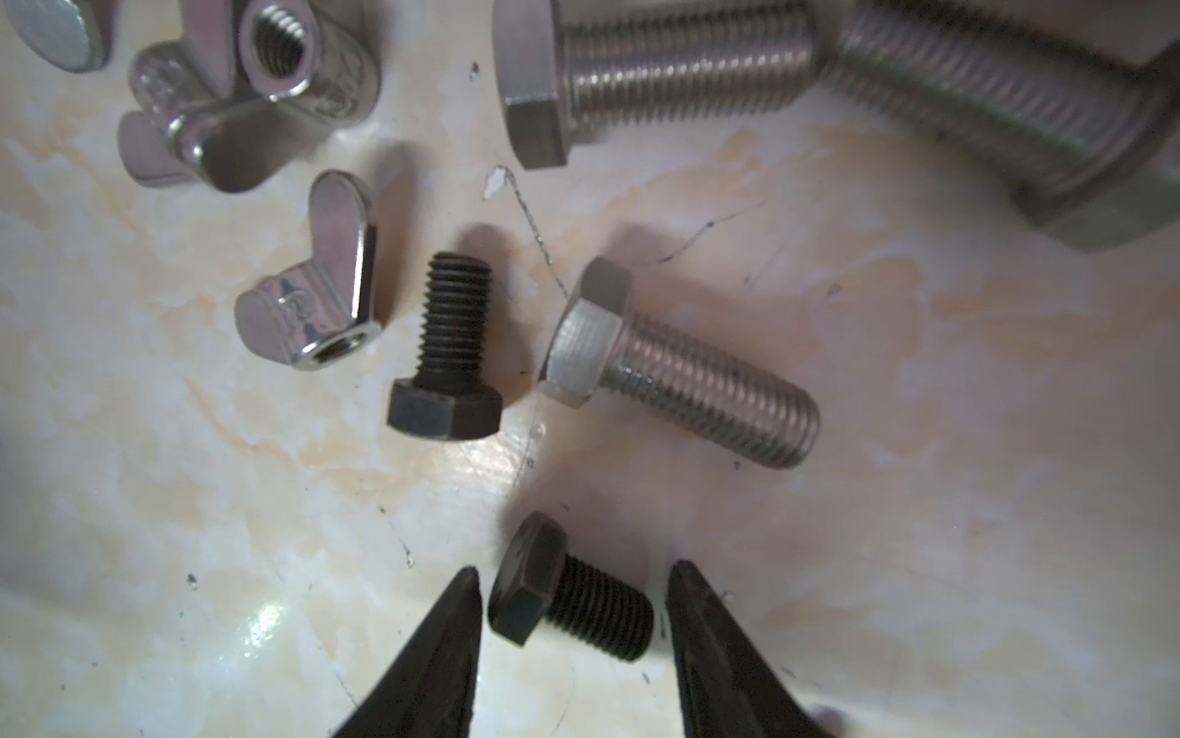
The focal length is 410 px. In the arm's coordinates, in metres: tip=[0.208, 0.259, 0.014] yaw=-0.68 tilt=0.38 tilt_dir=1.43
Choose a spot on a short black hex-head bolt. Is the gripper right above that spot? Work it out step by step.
Short black hex-head bolt: at (574, 608)
Going straight down, the gripper lands at: (581, 595)
Offset right in the image ≈ -0.001 m
Offset up in the image ≈ 0.001 m
Image right, in the arm's axes = (cos(yaw), sin(yaw)) = (cos(-0.68), sin(-0.68)) = (0.778, -0.629)
Image up, in the arm's axes = (-sin(yaw), cos(yaw)) = (0.629, 0.778)
Move = offset right × image right + offset up × image up = -0.001 × (0.778, -0.629) + 0.001 × (0.629, 0.778) = (0.000, 0.001) m
Target = tip + move = (0.208, 0.259) + (0.000, 0.001) = (0.208, 0.260) m
Distance to move = √(0.000² + 0.001²) = 0.001 m
Lined up (within 0.02 m)? 0.001 < 0.02, so yes
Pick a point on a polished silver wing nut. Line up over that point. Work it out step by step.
Polished silver wing nut: at (312, 307)
Going straight down, the gripper lands at: (581, 595)
Offset right in the image ≈ -0.053 m
Offset up in the image ≈ 0.061 m
Image right, in the arm's axes = (cos(yaw), sin(yaw)) = (cos(-0.68), sin(-0.68)) = (0.778, -0.629)
Image up, in the arm's axes = (-sin(yaw), cos(yaw)) = (0.629, 0.778)
Move = offset right × image right + offset up × image up = -0.053 × (0.778, -0.629) + 0.061 × (0.629, 0.778) = (-0.003, 0.081) m
Target = tip + move = (0.208, 0.259) + (-0.003, 0.081) = (0.205, 0.340) m
Distance to move = √((-0.003)² + 0.081²) = 0.081 m
Lined up to begin with (within 0.02 m)? 0.081 ≥ 0.02, so no
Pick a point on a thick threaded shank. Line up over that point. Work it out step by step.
Thick threaded shank: at (684, 383)
Going straight down, the gripper lands at: (581, 595)
Offset right in the image ≈ 0.020 m
Offset up in the image ≈ 0.050 m
Image right, in the arm's axes = (cos(yaw), sin(yaw)) = (cos(-0.68), sin(-0.68)) = (0.778, -0.629)
Image up, in the arm's axes = (-sin(yaw), cos(yaw)) = (0.629, 0.778)
Move = offset right × image right + offset up × image up = 0.020 × (0.778, -0.629) + 0.050 × (0.629, 0.778) = (0.047, 0.026) m
Target = tip + move = (0.208, 0.259) + (0.047, 0.026) = (0.255, 0.285) m
Distance to move = √(0.047² + 0.026²) = 0.054 m
Lined up to begin with (within 0.02 m)? 0.054 ≥ 0.02, so no
